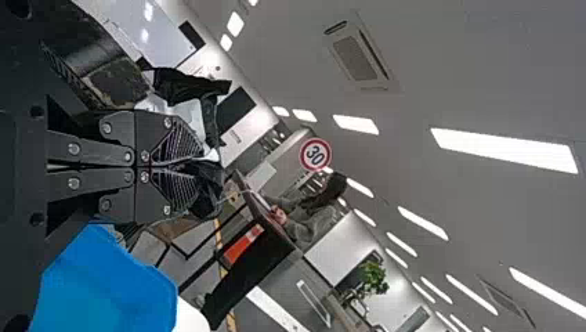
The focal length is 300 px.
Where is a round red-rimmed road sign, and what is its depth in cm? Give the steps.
Location: (315, 154)
Edges: (315, 137), (315, 170)
Span in the image = 170 − 137 = 33 px
Physical span ≈ 46.1 cm
Depth = focal length × physical span / span in the image = 300 × 46.1 / 33 = 419.1 cm
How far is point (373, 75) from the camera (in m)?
3.252
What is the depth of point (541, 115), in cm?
199.6
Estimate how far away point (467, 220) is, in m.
3.842
